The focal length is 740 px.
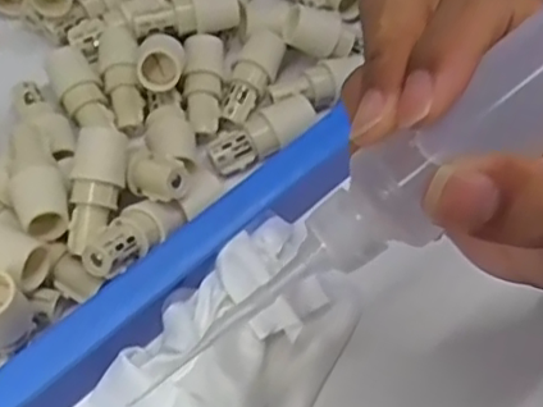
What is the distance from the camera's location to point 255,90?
0.37 metres

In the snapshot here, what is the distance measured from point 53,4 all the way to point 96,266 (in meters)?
0.15

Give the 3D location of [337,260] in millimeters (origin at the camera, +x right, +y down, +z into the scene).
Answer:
(17, 15, 194)

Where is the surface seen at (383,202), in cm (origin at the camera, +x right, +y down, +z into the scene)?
(2.8, 0.0, 18.4)

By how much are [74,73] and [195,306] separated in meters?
0.14

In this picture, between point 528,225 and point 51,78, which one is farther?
point 51,78

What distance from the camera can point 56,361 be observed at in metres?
0.29

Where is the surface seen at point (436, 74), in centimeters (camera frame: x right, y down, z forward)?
(3.9, -3.1, 17.6)

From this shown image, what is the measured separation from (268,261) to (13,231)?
0.341 feet

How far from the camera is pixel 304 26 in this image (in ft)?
1.25

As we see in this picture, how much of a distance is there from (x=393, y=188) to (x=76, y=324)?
0.16 m

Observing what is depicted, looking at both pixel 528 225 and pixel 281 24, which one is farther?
pixel 281 24

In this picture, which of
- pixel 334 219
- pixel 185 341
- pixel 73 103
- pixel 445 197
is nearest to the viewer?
pixel 445 197

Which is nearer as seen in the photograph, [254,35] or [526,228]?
[526,228]

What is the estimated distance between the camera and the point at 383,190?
7.19 inches

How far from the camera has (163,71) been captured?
354 millimetres

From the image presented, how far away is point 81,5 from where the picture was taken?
1.261ft

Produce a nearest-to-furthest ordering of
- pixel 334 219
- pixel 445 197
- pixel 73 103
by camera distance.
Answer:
pixel 445 197
pixel 334 219
pixel 73 103

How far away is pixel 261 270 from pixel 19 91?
0.15 m

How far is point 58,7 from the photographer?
1.226 feet

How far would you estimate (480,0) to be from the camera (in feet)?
0.60

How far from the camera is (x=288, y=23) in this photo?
38.4 cm

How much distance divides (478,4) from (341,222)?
64 mm
